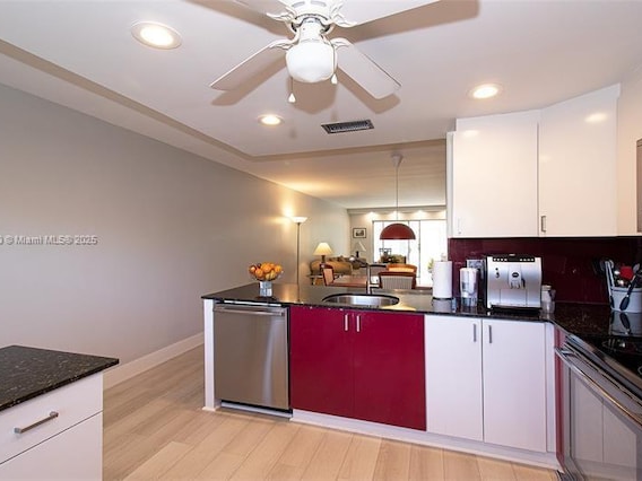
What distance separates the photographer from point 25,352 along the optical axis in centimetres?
144

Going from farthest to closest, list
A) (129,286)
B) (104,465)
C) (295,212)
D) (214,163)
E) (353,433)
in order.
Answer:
1. (295,212)
2. (214,163)
3. (129,286)
4. (353,433)
5. (104,465)

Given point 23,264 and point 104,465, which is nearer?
point 104,465

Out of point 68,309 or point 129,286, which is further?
point 129,286

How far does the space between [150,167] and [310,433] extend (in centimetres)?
297

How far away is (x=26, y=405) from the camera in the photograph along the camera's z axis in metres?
1.05

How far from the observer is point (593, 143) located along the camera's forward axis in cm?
215

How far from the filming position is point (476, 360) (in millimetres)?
2171

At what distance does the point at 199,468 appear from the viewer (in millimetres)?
2036

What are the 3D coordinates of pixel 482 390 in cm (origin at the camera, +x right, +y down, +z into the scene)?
(99, 93, 217)

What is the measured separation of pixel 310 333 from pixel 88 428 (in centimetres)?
146

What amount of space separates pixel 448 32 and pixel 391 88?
323 mm

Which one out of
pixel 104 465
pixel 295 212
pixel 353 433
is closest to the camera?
pixel 104 465

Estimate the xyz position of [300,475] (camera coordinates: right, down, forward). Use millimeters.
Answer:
(-122, 1356, 1988)

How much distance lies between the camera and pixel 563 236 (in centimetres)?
232

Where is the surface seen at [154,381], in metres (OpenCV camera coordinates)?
(-1.59, 1.34, 3.24)

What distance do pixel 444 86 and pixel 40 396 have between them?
7.77ft

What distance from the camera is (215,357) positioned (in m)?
2.73

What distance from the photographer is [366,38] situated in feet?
5.27

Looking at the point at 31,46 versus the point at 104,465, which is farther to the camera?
the point at 104,465

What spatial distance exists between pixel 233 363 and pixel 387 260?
25.9ft

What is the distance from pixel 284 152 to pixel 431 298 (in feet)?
6.56

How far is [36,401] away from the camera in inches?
42.7
